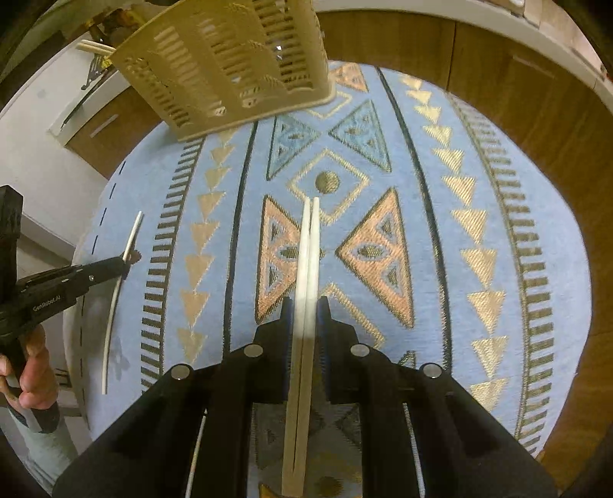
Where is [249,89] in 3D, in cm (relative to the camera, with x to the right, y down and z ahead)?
(-5.0, -14.2, 17.0)

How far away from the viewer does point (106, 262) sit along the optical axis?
0.511ft

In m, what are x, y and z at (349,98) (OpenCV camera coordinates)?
(0.041, -0.142, 0.187)

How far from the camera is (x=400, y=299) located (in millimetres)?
122

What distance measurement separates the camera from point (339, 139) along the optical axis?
170mm

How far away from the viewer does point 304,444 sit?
0.101m

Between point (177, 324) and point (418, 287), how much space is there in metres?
0.162

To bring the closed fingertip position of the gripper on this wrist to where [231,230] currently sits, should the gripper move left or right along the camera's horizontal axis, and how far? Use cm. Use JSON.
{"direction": "left", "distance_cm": 5.4}

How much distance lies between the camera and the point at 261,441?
0.355 ft

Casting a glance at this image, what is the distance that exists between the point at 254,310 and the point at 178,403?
0.087 meters

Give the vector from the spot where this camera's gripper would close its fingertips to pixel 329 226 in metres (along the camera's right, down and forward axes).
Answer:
(0.014, -0.051, 0.017)

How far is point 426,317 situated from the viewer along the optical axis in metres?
0.115

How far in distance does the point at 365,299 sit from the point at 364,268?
0.018m

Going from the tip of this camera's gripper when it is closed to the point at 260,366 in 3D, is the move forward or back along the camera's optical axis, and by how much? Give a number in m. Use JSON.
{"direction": "back", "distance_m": 0.054}

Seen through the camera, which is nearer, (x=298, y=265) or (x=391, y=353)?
(x=391, y=353)

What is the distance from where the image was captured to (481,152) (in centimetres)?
13.7

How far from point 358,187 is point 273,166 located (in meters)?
0.068

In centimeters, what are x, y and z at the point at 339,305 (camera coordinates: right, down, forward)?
(1.9, 3.1, 12.9)

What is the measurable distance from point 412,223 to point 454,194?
0.133ft

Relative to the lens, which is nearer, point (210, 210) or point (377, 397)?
point (377, 397)

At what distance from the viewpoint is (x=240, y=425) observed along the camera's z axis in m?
0.048

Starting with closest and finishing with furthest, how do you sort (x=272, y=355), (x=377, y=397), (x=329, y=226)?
(x=377, y=397) → (x=272, y=355) → (x=329, y=226)

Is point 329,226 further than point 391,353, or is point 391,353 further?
point 329,226

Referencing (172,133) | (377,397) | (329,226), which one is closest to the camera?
(377,397)

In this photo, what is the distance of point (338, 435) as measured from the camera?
4.02 inches

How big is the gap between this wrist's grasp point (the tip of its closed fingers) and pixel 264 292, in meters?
0.031

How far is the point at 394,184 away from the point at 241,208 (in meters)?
0.109
